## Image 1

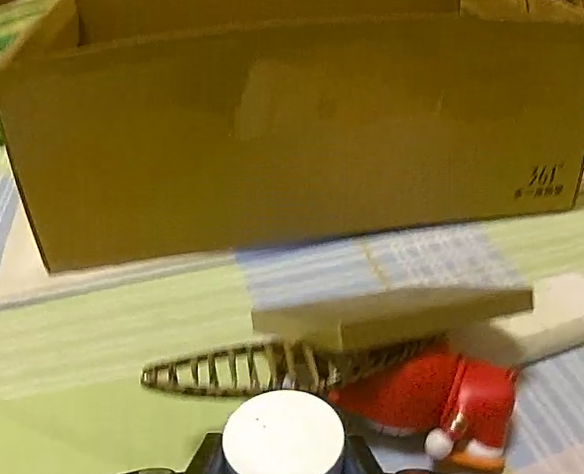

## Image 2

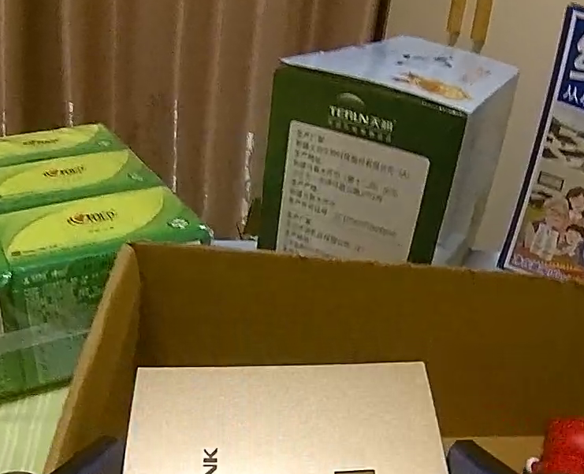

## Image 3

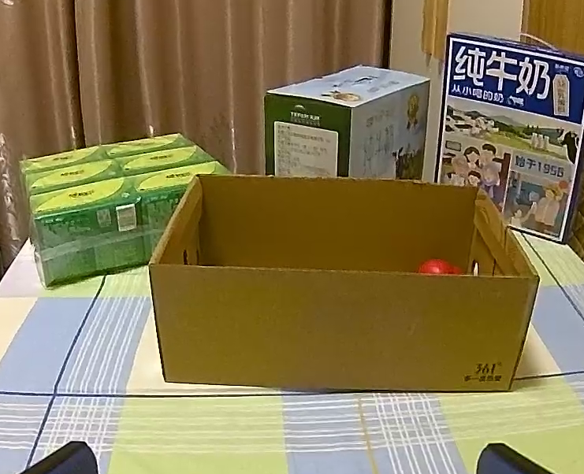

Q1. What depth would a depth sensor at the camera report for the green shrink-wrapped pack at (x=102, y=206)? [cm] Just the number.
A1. 67.6

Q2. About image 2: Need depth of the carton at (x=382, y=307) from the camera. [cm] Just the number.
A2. 30.5

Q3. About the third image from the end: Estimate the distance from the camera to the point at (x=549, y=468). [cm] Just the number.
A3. 20.3

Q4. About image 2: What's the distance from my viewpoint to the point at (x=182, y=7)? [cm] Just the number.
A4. 117.8

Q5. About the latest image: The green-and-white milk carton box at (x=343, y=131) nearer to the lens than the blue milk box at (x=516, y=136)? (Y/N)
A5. Y

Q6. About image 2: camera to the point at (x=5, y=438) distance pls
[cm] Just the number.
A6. 31.4

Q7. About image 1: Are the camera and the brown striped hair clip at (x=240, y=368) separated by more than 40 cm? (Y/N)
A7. N

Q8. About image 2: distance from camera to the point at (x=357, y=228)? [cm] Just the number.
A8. 37.8

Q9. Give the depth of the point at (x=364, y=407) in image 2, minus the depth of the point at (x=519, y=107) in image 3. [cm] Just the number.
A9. -63.3

